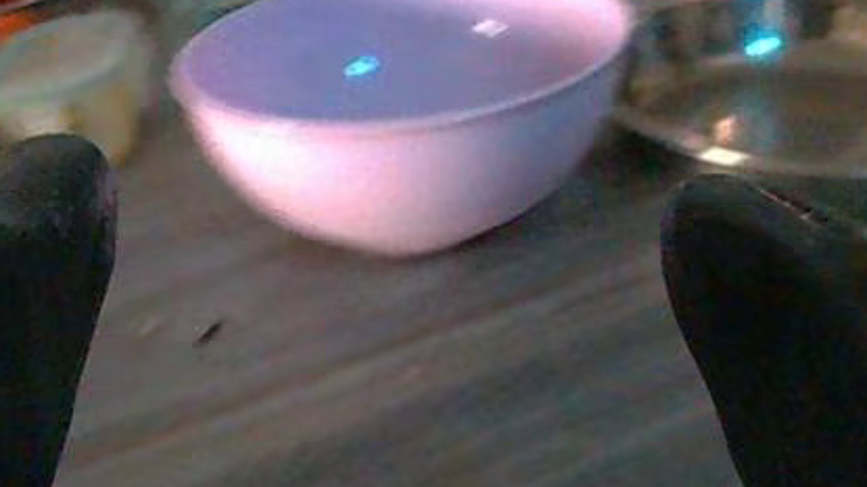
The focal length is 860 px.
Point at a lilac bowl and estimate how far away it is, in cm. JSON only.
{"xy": [397, 97], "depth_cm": 31.9}
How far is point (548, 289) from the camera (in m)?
0.25
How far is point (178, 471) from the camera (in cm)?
20.9
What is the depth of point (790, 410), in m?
0.08
